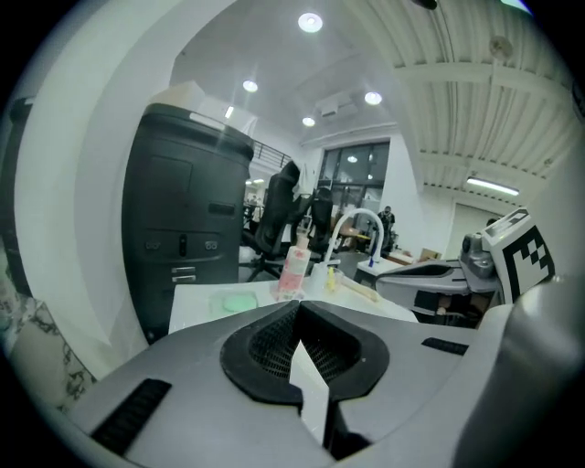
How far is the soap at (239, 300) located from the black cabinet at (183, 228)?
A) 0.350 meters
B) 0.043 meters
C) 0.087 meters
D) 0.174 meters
A
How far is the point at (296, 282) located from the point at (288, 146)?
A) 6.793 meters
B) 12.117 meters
A
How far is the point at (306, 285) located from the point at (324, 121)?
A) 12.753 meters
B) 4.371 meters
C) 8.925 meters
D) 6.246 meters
D
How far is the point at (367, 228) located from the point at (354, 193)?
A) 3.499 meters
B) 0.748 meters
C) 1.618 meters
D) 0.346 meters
C
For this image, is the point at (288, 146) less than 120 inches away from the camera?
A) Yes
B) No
B
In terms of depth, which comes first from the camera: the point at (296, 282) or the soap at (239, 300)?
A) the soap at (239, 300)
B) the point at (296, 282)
A
